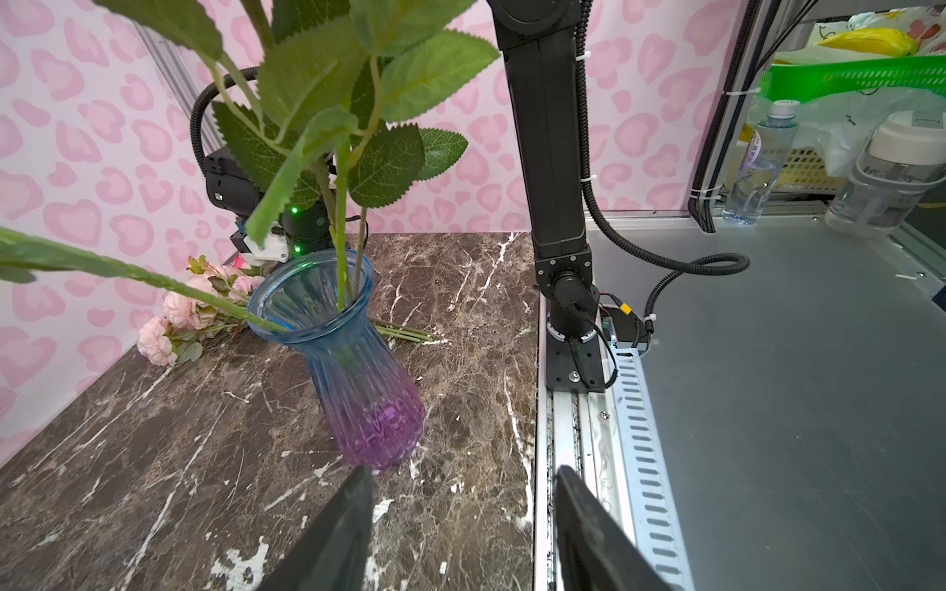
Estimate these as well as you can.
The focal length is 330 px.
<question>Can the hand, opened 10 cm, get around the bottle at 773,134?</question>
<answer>Yes</answer>
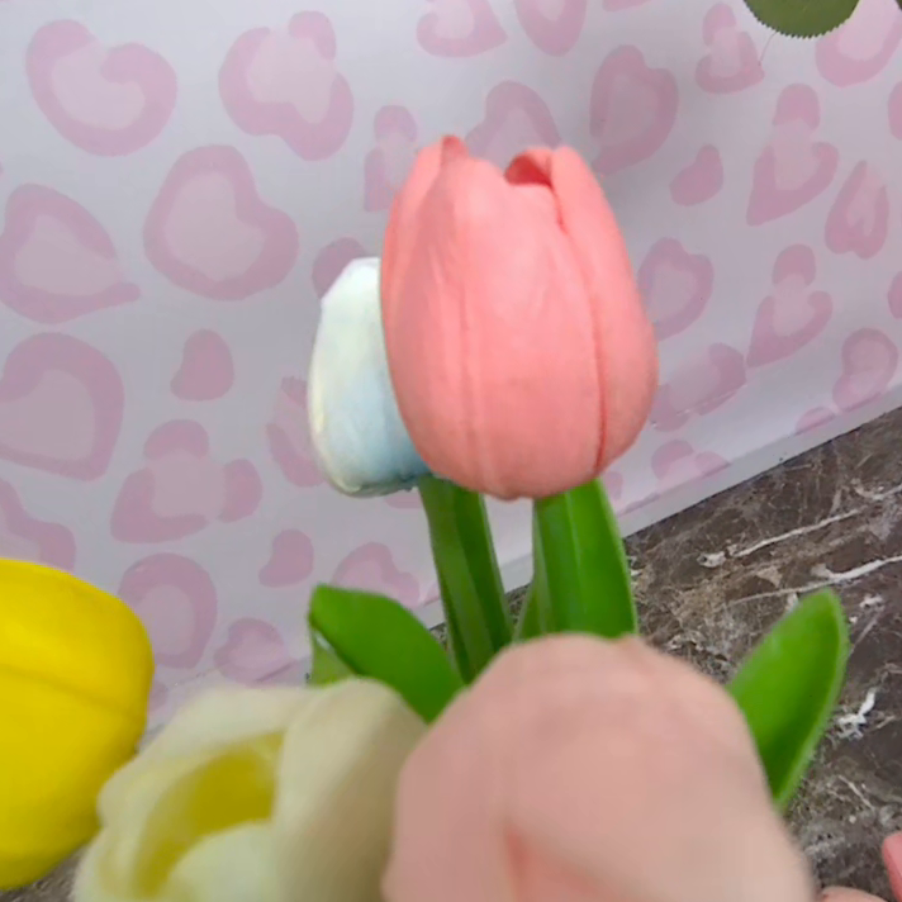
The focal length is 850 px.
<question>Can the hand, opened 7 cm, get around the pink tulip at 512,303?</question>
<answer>Yes</answer>
